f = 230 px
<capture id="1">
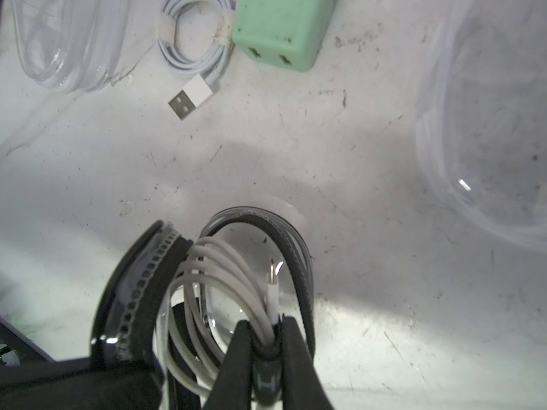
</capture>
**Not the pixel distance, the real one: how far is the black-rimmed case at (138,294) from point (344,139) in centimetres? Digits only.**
11

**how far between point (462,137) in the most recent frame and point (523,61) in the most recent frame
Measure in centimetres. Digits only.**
3

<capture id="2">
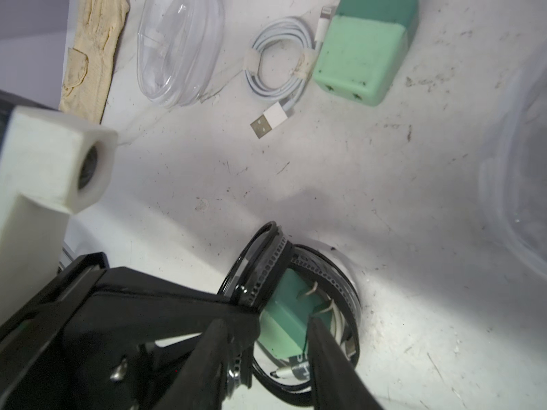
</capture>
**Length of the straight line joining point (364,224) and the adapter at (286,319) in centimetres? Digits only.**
7

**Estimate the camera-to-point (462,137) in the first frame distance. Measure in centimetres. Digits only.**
11

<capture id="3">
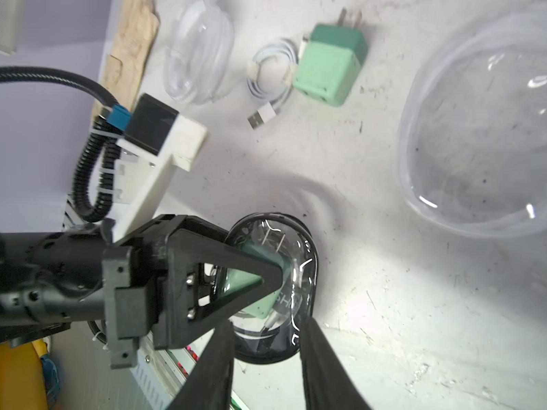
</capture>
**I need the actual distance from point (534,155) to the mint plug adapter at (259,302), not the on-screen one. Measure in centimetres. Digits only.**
19

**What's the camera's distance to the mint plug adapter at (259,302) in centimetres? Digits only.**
17

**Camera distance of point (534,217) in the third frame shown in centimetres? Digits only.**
13

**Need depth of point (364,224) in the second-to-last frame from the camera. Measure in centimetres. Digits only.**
15

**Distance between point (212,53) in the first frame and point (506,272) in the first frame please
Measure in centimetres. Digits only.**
18

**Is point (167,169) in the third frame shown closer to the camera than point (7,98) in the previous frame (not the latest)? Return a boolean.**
false

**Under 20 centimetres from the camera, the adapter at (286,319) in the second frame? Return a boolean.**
true

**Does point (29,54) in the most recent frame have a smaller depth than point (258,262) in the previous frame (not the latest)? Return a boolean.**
false

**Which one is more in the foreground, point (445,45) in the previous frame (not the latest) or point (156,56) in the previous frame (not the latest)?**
point (445,45) in the previous frame (not the latest)

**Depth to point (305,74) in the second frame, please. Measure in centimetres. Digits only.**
16

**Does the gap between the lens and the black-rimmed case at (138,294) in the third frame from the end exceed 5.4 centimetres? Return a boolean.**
true

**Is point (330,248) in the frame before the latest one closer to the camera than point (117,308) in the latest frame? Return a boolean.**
false

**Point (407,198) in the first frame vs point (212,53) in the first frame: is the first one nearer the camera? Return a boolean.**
true

